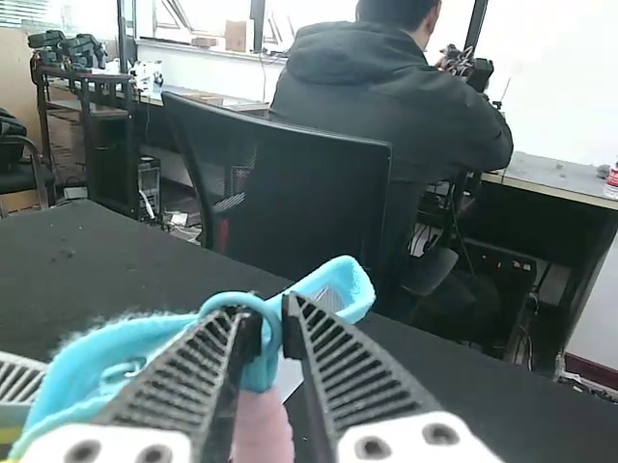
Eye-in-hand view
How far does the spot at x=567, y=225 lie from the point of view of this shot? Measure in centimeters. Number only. 131.3
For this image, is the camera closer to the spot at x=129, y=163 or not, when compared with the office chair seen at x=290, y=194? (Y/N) N
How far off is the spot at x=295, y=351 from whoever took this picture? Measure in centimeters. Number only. 12.0
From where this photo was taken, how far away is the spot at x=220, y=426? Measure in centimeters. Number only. 8.8
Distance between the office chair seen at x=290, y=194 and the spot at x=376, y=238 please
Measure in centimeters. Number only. 16.0
